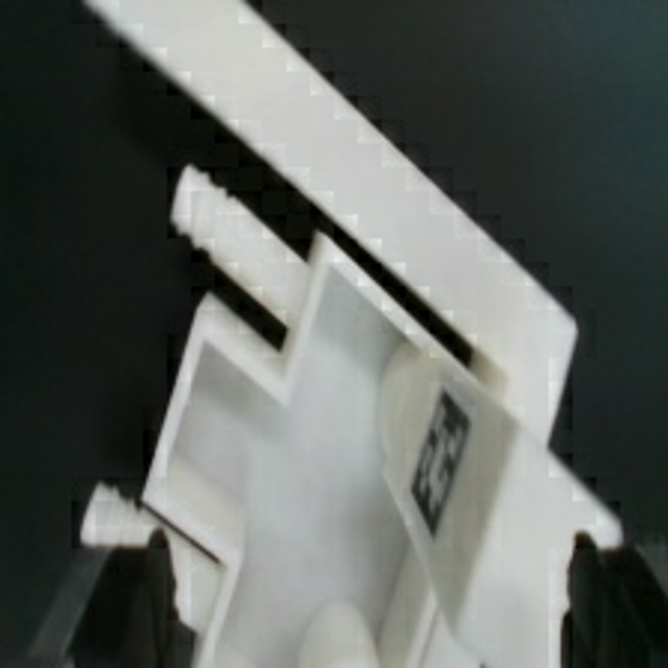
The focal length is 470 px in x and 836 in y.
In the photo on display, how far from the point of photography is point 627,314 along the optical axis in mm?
204

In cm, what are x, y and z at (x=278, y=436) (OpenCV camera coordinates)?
(-2.3, 2.4, 18.3)

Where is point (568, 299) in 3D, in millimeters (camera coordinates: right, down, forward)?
(96, -7, 199)

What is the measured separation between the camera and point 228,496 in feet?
0.592

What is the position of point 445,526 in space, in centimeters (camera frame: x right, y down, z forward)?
(2.7, 2.8, 11.9)

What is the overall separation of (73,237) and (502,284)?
0.151 metres

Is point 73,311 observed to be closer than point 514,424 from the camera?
No

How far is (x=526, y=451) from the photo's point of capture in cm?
10.3

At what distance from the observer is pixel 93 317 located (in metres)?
0.170

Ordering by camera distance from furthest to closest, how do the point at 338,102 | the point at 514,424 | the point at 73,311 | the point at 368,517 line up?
1. the point at 368,517
2. the point at 73,311
3. the point at 338,102
4. the point at 514,424

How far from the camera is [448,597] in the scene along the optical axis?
0.110 meters

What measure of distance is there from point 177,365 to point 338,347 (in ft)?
0.199

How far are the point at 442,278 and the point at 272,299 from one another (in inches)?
2.29

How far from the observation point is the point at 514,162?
7.48 inches

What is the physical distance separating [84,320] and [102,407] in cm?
1.9

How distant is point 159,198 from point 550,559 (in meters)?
0.141

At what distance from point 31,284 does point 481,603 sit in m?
0.158

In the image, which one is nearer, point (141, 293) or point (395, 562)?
point (141, 293)

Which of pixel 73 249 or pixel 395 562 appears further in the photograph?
pixel 395 562

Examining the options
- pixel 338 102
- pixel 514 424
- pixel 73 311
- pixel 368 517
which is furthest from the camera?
pixel 368 517

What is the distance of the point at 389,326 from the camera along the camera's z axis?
18.6cm

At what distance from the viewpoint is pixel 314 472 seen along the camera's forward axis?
187mm

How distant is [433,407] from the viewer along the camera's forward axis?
14.2 centimetres
